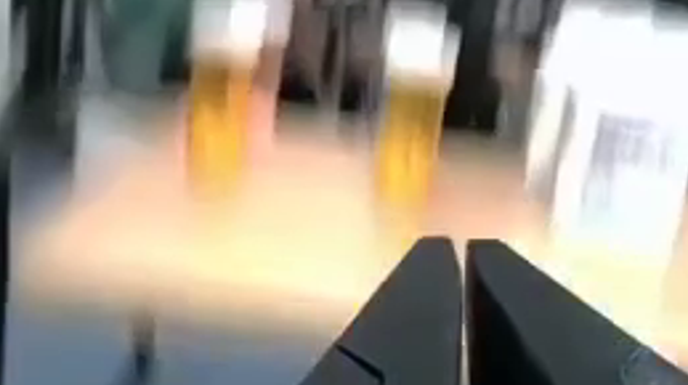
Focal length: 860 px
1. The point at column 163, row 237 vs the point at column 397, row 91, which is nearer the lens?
point at column 163, row 237
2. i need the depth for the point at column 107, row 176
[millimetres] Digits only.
324
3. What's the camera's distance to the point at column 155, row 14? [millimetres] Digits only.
652
